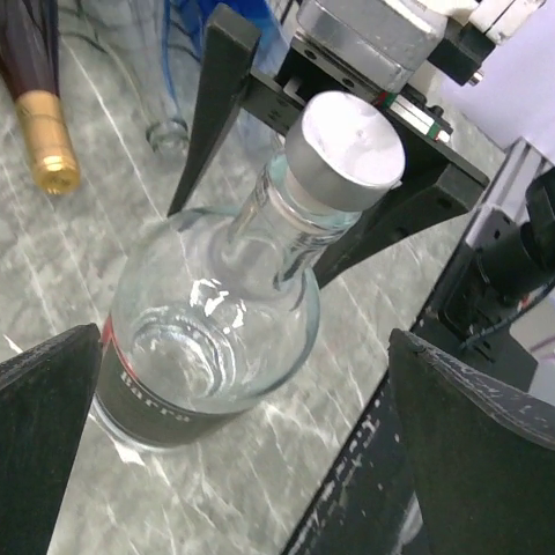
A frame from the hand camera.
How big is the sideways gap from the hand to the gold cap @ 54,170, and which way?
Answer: Left by 12.2 cm
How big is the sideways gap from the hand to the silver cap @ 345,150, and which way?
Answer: Right by 2.8 cm
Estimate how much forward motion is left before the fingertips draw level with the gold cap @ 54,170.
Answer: About 16.1 cm
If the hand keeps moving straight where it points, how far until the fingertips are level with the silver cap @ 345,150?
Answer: About 3.0 cm
